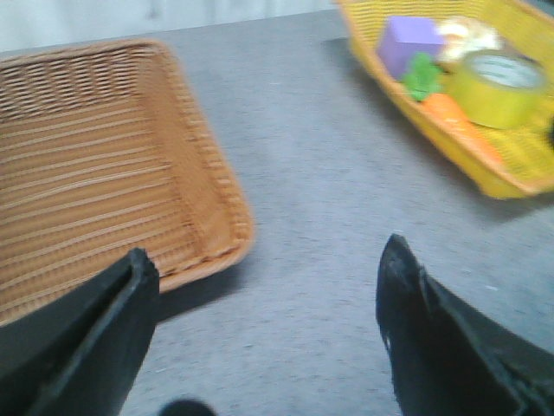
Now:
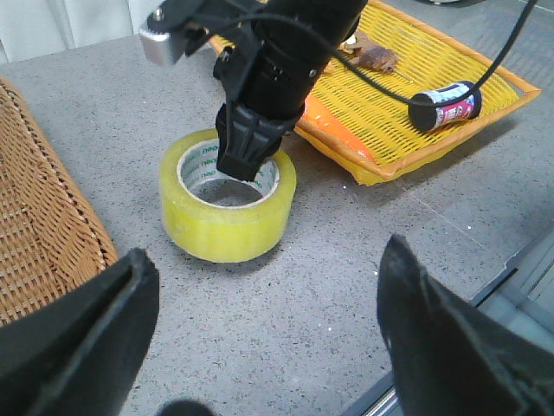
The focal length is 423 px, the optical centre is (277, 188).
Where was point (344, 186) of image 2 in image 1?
[469, 196]
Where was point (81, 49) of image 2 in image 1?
[223, 26]
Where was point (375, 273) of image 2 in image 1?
[492, 290]
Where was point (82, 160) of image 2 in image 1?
[217, 130]
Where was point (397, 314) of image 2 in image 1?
on the gripper
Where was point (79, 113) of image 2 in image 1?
[217, 85]
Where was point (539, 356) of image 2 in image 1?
on the gripper
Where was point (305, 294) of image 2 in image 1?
hidden
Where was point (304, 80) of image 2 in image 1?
moved
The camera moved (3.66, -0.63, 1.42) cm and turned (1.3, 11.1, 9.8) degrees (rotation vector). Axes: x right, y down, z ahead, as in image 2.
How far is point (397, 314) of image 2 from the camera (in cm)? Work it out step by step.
Same point in image 1: it moves with the camera, so can't triangulate
Depth ≈ 9.8 cm
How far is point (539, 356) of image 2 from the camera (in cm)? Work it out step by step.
Same point in image 1: it moves with the camera, so can't triangulate
Depth ≈ 6.9 cm
